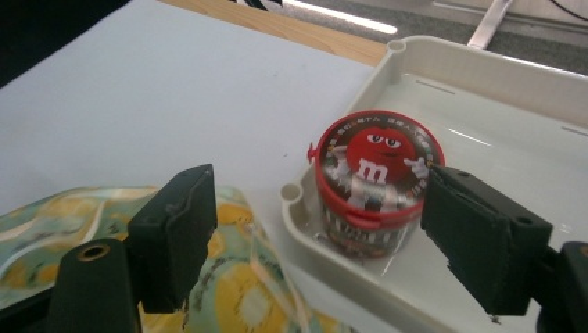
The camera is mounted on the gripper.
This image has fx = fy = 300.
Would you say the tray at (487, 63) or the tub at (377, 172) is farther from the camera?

The tray.

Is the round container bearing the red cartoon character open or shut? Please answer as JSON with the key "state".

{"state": "shut"}

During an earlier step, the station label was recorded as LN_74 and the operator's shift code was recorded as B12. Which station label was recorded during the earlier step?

The station label recorded during the earlier step was LN_74.

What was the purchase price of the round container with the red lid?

The purchase price cannot be determined from the photo.

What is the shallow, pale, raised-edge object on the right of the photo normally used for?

Holding or carrying items.

